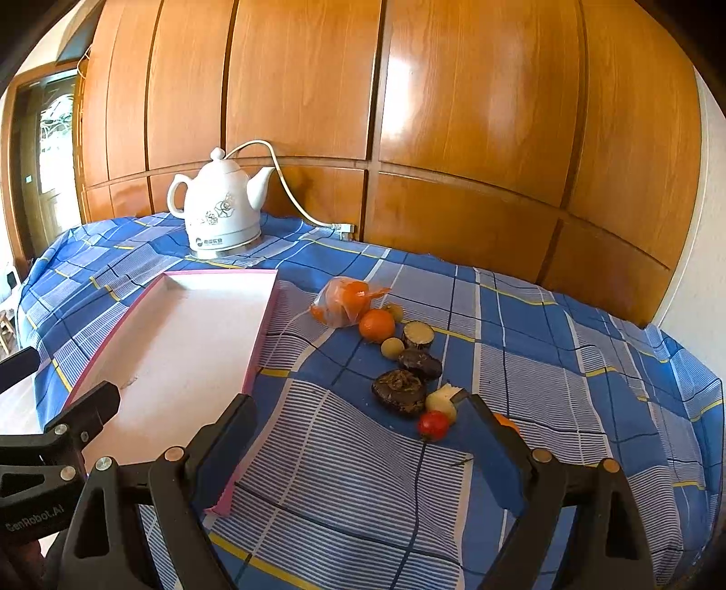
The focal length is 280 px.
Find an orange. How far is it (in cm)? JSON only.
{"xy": [376, 326], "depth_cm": 29.3}
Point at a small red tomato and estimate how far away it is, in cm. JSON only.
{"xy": [434, 423], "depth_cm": 20.6}
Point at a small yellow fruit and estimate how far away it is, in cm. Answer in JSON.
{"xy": [391, 347], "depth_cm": 28.4}
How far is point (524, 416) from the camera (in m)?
0.23
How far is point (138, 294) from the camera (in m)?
0.34
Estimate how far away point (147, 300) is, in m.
0.30
